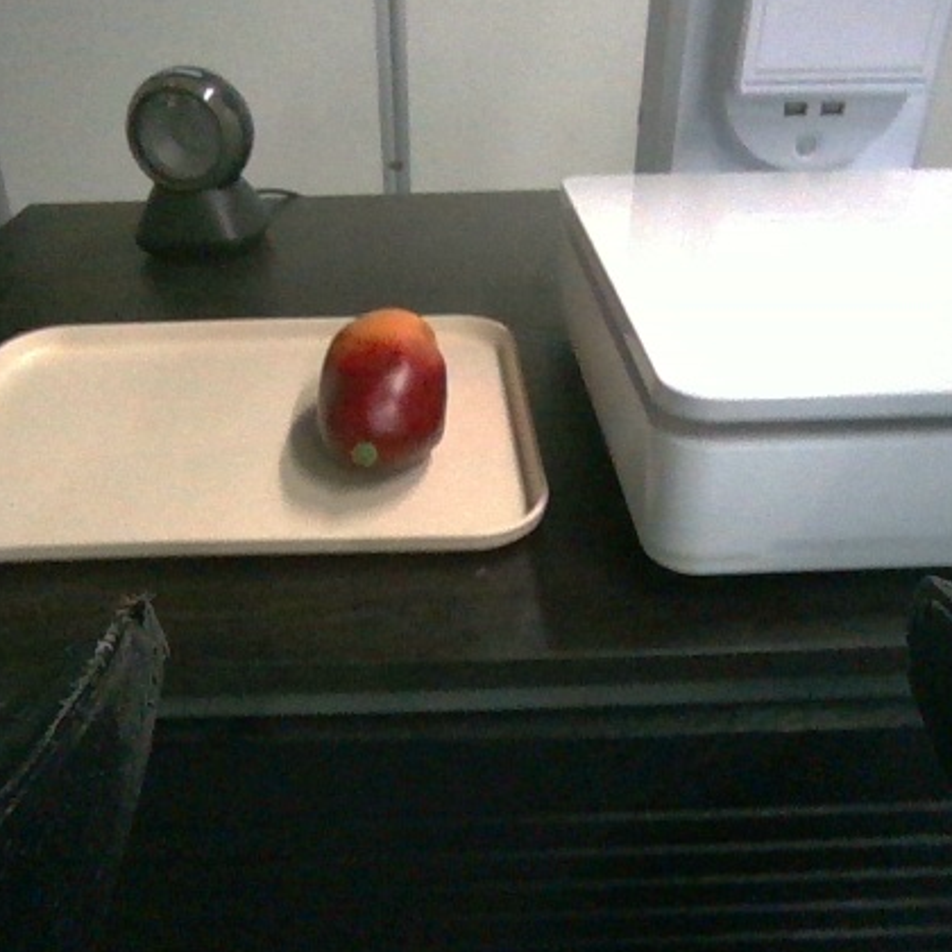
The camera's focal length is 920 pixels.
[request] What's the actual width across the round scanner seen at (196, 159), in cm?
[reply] About 8.5 cm
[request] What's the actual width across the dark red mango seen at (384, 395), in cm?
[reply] About 5.9 cm
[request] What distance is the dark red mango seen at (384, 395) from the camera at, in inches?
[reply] About 15.8 in
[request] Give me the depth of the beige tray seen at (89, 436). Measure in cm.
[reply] About 46.4 cm
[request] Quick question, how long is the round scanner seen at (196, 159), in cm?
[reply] About 13.2 cm
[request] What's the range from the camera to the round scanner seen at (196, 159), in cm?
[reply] About 67.8 cm
